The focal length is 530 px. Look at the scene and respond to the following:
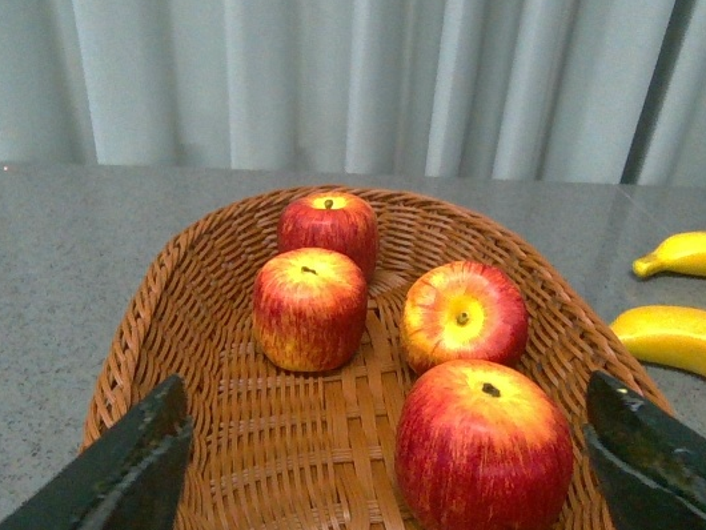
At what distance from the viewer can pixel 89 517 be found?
0.205 feet

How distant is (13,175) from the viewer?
614 mm

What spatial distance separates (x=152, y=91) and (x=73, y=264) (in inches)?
10.89

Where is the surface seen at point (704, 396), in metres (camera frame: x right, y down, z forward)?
(0.216, 0.081, 0.335)

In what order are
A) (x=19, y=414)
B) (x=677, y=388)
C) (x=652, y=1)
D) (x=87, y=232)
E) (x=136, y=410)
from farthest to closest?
(x=652, y=1) → (x=87, y=232) → (x=677, y=388) → (x=19, y=414) → (x=136, y=410)

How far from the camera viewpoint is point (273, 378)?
0.306 m

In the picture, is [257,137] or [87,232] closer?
[87,232]

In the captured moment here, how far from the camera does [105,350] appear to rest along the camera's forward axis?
1.108ft

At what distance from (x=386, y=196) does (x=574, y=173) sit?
0.377 meters

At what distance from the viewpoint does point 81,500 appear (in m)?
0.065

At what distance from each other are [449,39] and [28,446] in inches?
21.35

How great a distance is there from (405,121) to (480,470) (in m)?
0.534

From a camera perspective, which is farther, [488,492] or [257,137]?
[257,137]

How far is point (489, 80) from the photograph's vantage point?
0.634 metres

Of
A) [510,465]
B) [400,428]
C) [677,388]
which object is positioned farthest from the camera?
[677,388]

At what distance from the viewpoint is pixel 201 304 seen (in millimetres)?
330

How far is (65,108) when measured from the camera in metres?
0.655

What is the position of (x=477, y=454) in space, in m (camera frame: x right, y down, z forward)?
(0.044, 0.067, 0.190)

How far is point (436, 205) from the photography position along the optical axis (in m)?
0.401

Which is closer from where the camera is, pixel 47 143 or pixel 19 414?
pixel 19 414

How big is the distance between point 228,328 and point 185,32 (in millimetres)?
427

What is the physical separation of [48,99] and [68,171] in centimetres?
9.6

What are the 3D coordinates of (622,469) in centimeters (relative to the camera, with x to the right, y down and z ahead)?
(4.2, 3.2, 8.4)
